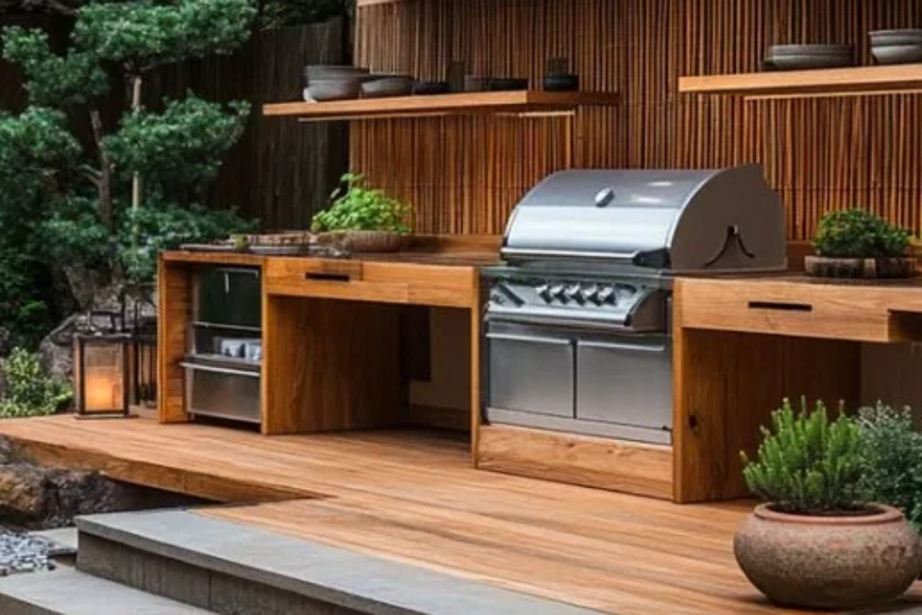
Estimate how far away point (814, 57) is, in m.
7.840
